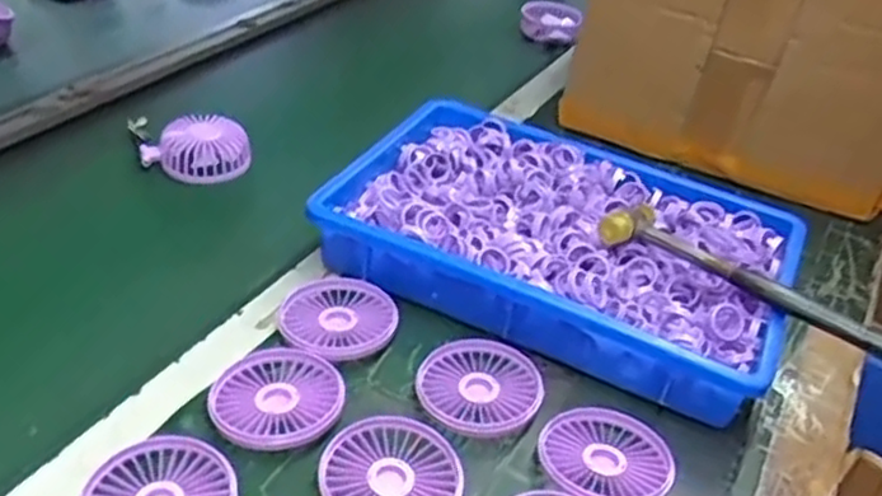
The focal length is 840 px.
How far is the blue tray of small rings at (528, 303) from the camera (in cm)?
72.5
